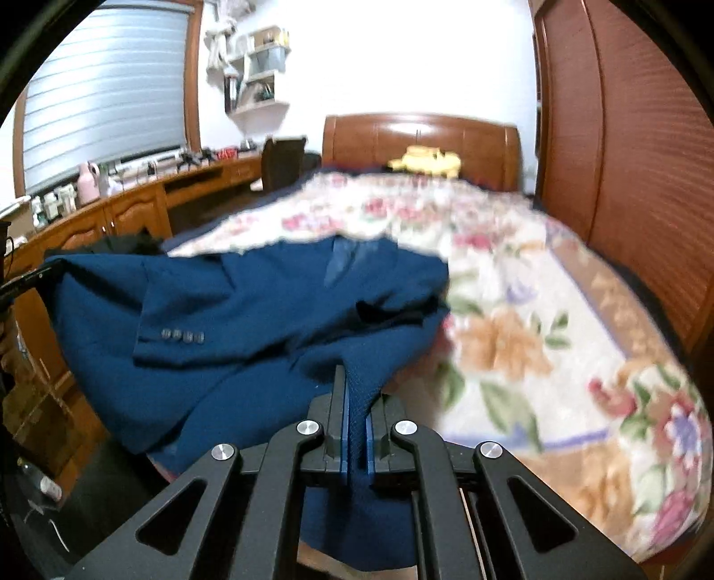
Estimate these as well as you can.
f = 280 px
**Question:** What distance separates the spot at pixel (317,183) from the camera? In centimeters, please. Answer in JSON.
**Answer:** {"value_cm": 153.4}

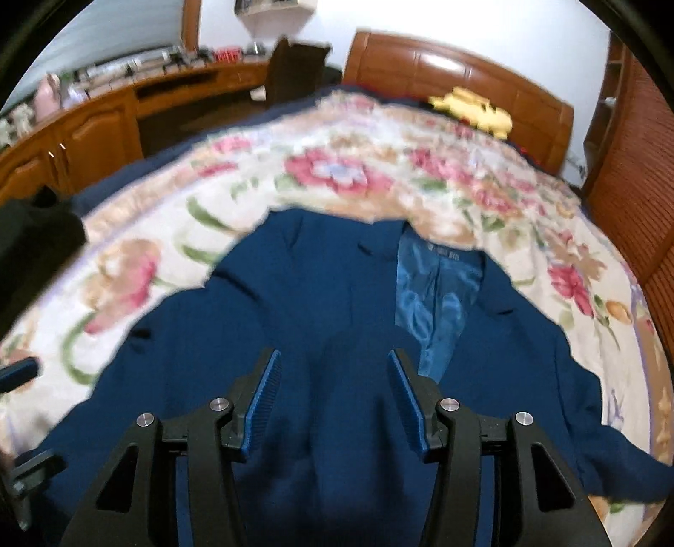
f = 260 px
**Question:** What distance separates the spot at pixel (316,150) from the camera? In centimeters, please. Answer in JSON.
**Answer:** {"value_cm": 56.5}

